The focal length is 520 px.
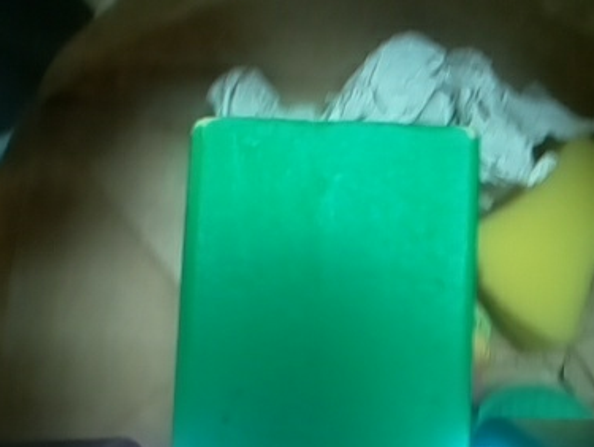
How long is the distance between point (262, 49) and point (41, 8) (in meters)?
0.084

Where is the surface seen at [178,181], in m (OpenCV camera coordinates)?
(-0.040, -0.014, 0.178)

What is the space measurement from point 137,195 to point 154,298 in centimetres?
3.5

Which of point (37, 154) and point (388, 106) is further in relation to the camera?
point (37, 154)

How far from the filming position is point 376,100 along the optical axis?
0.467 feet

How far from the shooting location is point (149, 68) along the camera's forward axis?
17.3cm

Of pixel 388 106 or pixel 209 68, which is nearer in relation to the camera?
pixel 388 106

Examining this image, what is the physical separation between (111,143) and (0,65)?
0.089 m

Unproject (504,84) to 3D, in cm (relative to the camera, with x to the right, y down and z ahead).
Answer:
(6.2, -4.2, 16.0)

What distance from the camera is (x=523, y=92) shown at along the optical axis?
6.25 inches

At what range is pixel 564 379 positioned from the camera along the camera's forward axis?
172mm

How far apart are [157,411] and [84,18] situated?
0.123 meters

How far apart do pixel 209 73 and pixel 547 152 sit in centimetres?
10.6

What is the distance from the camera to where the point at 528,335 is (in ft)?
0.488

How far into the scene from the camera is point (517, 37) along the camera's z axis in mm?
159

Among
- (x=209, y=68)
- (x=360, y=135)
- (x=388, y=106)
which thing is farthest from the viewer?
(x=209, y=68)

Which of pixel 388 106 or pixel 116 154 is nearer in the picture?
pixel 388 106

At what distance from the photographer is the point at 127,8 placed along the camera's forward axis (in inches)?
5.47

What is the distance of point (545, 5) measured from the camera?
5.76 inches

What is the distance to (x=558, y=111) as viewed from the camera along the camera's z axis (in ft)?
0.507

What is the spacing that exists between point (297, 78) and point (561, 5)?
0.254 feet

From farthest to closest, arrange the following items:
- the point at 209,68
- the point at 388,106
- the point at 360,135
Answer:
the point at 209,68 → the point at 388,106 → the point at 360,135

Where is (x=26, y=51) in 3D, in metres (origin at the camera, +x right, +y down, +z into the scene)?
(-0.048, -0.031, 0.094)
